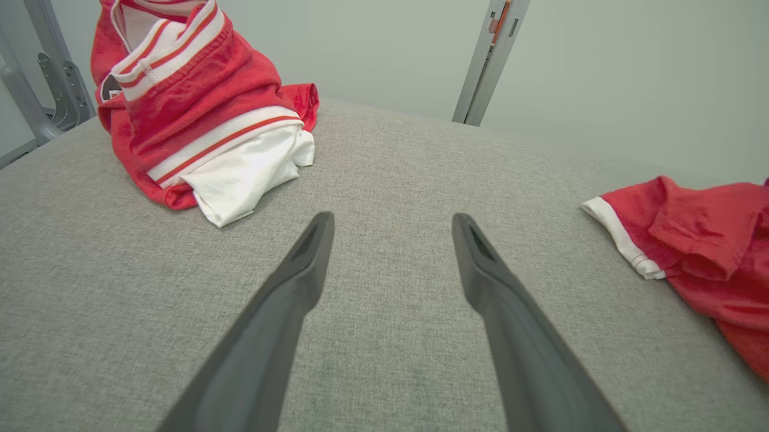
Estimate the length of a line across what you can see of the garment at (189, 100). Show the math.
Actual size ≈ 13.1 cm
Opposite edges: (128, 172), (243, 39)
Apparent size = √((243 - 128)² + (172 - 39)²) = 176 px
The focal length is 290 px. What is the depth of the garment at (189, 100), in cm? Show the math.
Distance from the camera = focal length × actual size / apparent size = 290 × 13.1 / 176 = 21.6 cm
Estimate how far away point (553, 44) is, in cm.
63.6
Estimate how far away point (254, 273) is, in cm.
18.3
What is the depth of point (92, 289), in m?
0.160
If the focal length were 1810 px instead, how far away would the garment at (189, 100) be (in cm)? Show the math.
Distance from the camera = focal length × actual size / apparent size = 1810 × 13.1 / 176 = 134.7 cm
